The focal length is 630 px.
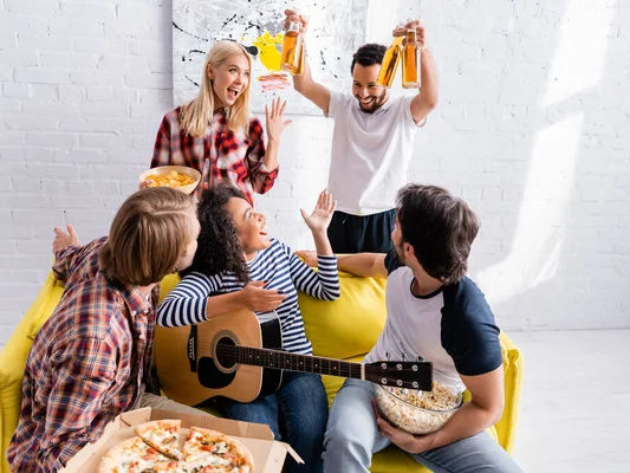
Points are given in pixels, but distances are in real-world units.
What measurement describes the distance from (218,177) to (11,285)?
1.33 m

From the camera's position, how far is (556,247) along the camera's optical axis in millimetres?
3550

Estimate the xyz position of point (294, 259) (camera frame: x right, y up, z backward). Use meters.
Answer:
(-0.07, -0.08, -2.24)

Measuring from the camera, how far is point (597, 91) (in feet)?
10.9

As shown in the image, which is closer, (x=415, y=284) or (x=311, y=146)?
(x=415, y=284)

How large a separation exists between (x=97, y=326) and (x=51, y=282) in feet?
2.38

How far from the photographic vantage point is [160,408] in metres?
1.67

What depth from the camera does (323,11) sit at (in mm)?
2946

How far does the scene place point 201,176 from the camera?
7.69 feet

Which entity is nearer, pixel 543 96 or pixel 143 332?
pixel 143 332

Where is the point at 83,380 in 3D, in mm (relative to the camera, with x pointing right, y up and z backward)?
(-525, -325, -1427)

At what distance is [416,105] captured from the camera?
2517 mm

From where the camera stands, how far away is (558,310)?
3.69 metres

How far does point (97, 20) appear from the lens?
2.78 m

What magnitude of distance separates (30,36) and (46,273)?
43.3 inches

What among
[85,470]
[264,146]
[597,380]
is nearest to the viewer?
[85,470]

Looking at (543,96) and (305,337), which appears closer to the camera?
(305,337)

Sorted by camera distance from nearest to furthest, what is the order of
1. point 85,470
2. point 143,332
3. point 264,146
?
point 85,470, point 143,332, point 264,146

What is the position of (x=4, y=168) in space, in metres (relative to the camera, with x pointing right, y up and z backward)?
(-1.43, 0.31, -2.89)

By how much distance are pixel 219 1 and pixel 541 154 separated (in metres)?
1.83

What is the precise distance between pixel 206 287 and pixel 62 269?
462 mm

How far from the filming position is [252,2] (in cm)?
287

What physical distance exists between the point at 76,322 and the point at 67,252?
1.96 ft
